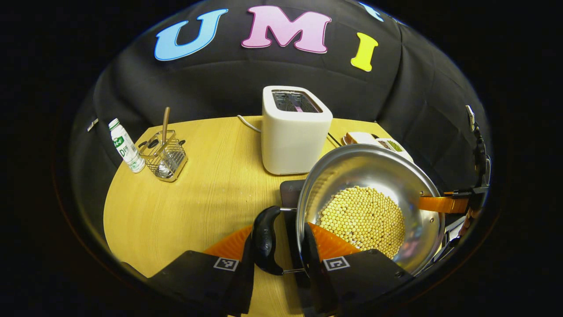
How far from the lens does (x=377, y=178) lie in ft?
0.74

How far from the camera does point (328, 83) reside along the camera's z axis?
581 mm

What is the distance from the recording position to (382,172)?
21.9 cm

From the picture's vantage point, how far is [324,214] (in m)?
0.19

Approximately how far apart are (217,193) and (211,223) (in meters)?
0.08

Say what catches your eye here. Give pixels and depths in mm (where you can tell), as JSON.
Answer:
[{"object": "white toaster", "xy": [294, 132], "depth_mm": 234}, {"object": "bottle", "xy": [124, 146]}, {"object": "tabletop", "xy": [198, 202], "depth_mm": 254}, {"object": "wire basket", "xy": [165, 151]}, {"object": "pot", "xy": [373, 176], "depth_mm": 226}]

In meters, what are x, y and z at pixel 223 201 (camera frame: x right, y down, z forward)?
(-0.128, 0.095, 0.267)

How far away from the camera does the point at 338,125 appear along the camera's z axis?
1.710 feet

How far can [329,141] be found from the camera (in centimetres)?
43.5

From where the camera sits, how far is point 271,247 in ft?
0.31

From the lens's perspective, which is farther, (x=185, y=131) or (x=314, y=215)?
(x=185, y=131)

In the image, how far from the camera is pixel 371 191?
222 millimetres

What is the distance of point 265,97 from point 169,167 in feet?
0.95

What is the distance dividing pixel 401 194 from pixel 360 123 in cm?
47.1

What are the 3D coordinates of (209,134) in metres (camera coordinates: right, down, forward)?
(-0.253, -0.104, 0.424)

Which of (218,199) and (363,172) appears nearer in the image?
(363,172)

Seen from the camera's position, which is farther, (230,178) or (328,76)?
(328,76)
